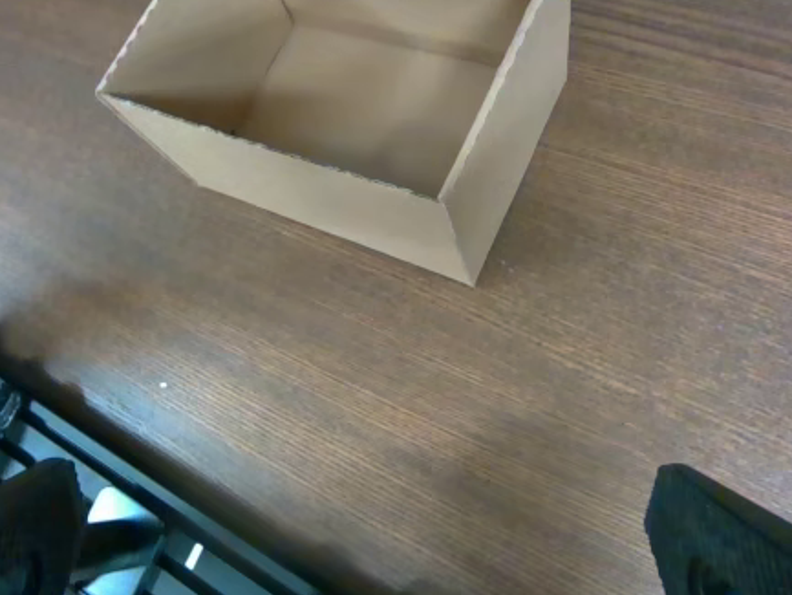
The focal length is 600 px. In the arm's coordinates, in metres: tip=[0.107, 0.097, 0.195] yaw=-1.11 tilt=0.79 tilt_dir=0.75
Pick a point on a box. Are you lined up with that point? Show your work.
Box: pixel (333, 74)
Going straight down, the gripper lands at: (489, 475)
Gap right in the picture: about -0.085 m
Gap up in the picture: about 0.245 m
Picture right, in the arm's axes = (cos(yaw), sin(yaw)) = (cos(-1.11), sin(-1.11)) = (0.445, -0.896)
Picture up, in the arm's axes = (-sin(yaw), cos(yaw)) = (0.896, 0.445)
Move = gap right * picture right + gap up * picture up = -0.085 * (0.445, -0.896) + 0.245 * (0.896, 0.445) = (0.182, 0.185) m
New position = tip + move = (0.107, 0.097) + (0.182, 0.185) = (0.289, 0.282) m
Distance to move = sqrt(0.182^2 + 0.185^2) = 0.260 m
Lined up (within 0.02 m)? 0.260 >= 0.02, so no
